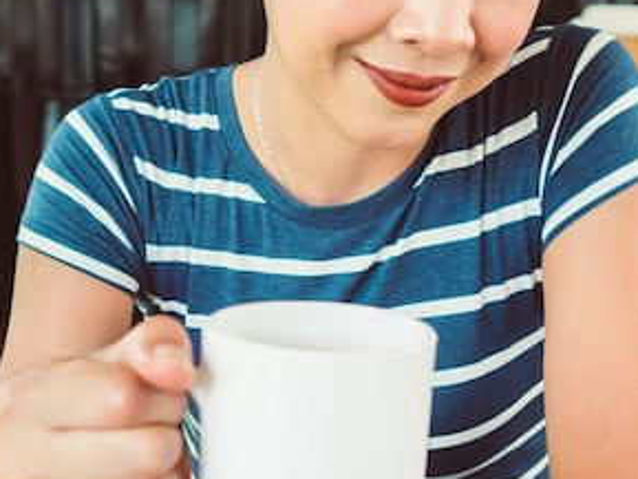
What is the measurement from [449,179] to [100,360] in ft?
1.73

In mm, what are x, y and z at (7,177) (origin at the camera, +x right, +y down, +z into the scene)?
(-947, -189, 3926)

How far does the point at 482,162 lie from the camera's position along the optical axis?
1073 mm

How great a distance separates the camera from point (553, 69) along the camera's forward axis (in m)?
1.10

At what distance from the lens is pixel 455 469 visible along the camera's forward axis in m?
1.09

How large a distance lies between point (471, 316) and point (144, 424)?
1.67 ft

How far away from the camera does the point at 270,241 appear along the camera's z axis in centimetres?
106

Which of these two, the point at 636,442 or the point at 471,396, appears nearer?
the point at 636,442

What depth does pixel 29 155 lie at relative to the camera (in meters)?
3.92

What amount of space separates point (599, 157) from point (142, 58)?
3069 millimetres

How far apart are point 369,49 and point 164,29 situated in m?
3.15

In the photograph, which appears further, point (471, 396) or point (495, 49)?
point (471, 396)

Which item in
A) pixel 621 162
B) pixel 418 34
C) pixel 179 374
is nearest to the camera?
pixel 179 374

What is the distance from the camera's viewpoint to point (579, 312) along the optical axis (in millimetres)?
951

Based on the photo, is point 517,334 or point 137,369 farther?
point 517,334

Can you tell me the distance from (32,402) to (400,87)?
0.38 metres

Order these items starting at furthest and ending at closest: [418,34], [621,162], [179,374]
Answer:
[621,162]
[418,34]
[179,374]

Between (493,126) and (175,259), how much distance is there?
29 centimetres

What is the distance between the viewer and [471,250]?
1.05 metres

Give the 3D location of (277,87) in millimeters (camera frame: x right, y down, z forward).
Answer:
(-35, -129, 1084)

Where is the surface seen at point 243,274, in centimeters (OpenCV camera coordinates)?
(-6, 3, 105)

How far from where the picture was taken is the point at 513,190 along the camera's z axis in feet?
3.49

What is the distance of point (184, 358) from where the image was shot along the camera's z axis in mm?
546
